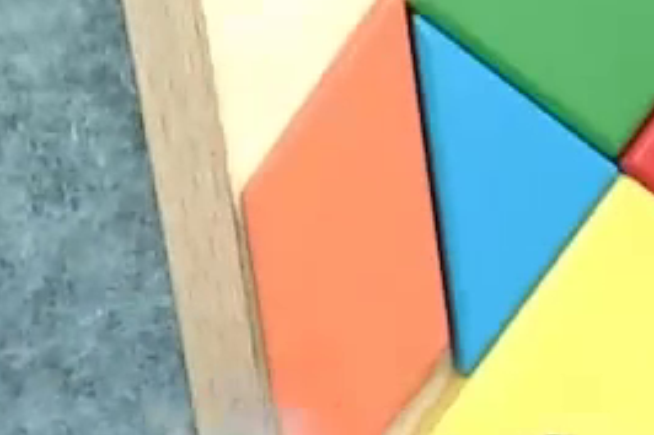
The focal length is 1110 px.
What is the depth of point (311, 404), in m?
0.153
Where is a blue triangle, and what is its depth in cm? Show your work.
Pixel: (515, 180)
Edges: (435, 196), (613, 173)
Apparent span = sqrt((613 - 435)^2 + (196 - 173)^2) = 179 px
Real span: about 2.4 cm
Distance from the camera = focal length * real span / apparent span = 1110 * 2.4 / 179 = 14.9 cm
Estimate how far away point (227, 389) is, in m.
0.154
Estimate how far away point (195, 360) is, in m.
0.153
